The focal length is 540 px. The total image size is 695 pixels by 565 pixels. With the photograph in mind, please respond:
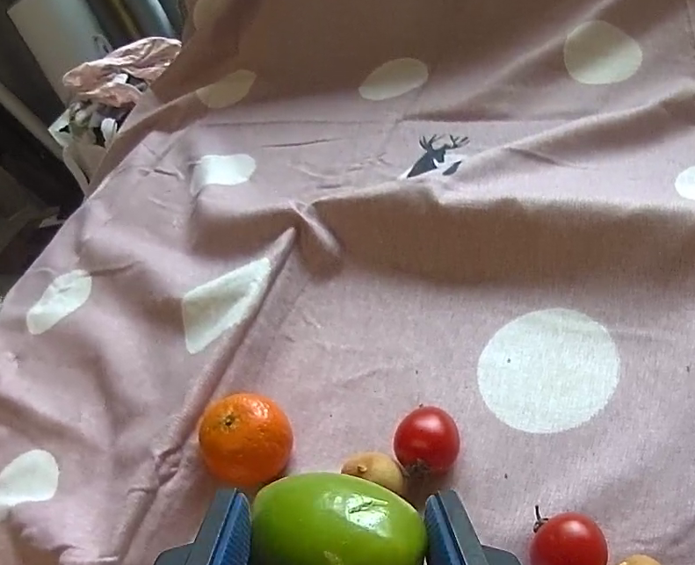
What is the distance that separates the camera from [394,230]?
31.7cm

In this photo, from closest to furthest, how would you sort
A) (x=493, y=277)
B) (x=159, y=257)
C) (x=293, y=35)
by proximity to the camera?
1. (x=493, y=277)
2. (x=159, y=257)
3. (x=293, y=35)

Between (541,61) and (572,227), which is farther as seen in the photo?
(541,61)

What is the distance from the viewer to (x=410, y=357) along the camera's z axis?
10.71 inches

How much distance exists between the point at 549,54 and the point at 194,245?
327 mm

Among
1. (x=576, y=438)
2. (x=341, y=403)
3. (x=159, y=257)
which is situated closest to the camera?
(x=576, y=438)

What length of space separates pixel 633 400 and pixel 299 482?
17.0 cm

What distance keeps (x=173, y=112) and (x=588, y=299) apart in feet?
1.63

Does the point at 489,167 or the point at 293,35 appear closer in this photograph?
the point at 489,167

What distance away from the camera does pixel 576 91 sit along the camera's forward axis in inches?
15.23

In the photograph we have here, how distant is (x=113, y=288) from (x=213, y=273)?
4.07 inches

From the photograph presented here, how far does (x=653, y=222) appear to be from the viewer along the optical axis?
0.25m

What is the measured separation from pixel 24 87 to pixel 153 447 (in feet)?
4.51

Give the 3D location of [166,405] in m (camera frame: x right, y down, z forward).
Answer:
(-0.096, 0.063, 0.270)

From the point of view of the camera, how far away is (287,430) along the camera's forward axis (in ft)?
0.78

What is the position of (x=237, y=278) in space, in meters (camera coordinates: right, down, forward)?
(-0.063, -0.003, 0.310)

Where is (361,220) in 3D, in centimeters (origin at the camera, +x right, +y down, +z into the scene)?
(0.8, -3.7, 32.7)

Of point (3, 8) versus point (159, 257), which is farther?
point (3, 8)

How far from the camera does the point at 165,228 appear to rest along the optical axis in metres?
0.43

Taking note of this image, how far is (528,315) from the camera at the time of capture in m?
0.27

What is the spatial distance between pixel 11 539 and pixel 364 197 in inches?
11.59

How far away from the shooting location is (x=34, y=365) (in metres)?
0.36

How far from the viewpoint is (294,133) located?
0.48 m
